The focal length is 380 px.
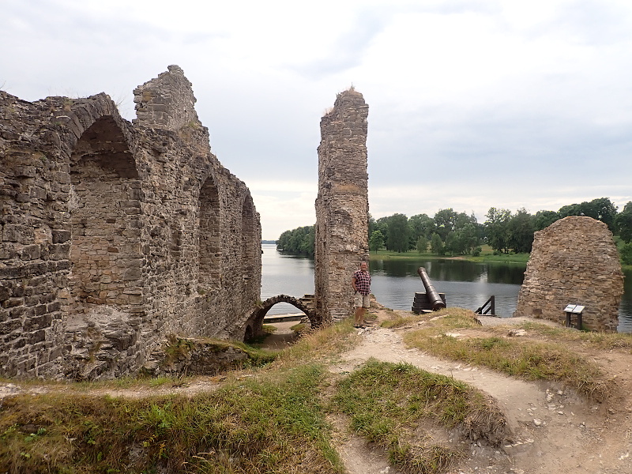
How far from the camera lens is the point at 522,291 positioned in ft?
46.2

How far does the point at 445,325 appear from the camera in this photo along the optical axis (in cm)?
841

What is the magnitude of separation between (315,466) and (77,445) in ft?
7.22

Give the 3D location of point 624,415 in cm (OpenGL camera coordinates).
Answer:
(330, -191, -411)

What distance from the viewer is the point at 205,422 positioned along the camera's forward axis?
12.8 feet

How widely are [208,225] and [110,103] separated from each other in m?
5.43

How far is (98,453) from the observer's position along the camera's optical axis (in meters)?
3.57

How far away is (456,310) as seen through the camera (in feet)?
34.6

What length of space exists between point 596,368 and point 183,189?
312 inches

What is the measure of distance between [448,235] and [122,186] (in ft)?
254

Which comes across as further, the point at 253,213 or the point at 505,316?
the point at 505,316

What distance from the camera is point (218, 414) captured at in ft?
13.1

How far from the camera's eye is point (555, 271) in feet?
43.0

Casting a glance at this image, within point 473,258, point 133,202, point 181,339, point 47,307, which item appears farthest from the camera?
point 473,258

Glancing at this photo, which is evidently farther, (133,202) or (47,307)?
(133,202)

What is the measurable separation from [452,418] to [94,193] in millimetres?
6491

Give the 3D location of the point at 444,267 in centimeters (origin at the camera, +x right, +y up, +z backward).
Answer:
(1972, -467, -5906)

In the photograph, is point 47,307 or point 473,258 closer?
point 47,307

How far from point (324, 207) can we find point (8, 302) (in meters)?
10.6

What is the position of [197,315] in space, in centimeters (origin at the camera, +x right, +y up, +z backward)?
(-296, -197, -963)

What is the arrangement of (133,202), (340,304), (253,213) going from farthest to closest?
1. (253,213)
2. (340,304)
3. (133,202)

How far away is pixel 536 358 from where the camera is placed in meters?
5.23

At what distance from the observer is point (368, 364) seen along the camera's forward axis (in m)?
5.71
